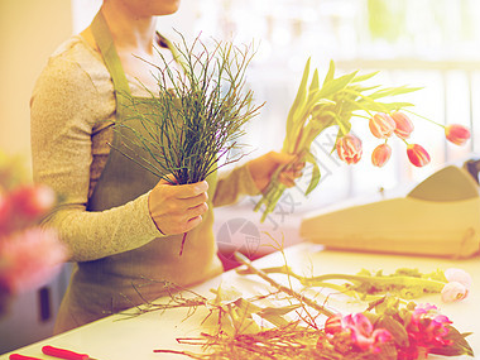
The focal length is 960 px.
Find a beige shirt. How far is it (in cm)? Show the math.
Pixel: (86, 154)
Edges: (48, 61), (137, 245)
Span in the image = sqrt((137 - 48)^2 + (245 - 61)^2) = 204 px
Real span: about 34.8 cm
Depth = focal length * real span / span in the image = 960 * 34.8 / 204 = 163.8 cm
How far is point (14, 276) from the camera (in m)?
0.969
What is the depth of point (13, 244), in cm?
97.2
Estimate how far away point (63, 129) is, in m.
1.631
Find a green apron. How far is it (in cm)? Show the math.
Pixel: (148, 258)
Edges: (100, 13), (133, 306)
Span in the image = sqrt((133 - 100)^2 + (306 - 13)^2) = 295 px
Real span: about 54.2 cm
Depth = focal length * real span / span in the image = 960 * 54.2 / 295 = 176.4 cm
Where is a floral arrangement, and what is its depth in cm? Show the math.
Pixel: (193, 113)
Edges: (156, 173), (234, 47)
Span in the image = sqrt((234 - 156)^2 + (173 - 47)^2) = 148 px
Real span: about 23.8 cm
Depth = focal length * real span / span in the image = 960 * 23.8 / 148 = 154.4 cm
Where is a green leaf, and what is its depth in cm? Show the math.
Pixel: (298, 97)
Edges: (287, 135), (310, 58)
Span in the image = sqrt((310 - 287)^2 + (135 - 58)^2) = 80 px
Real span: about 15.7 cm
Depth = focal length * real span / span in the image = 960 * 15.7 / 80 = 188.4 cm
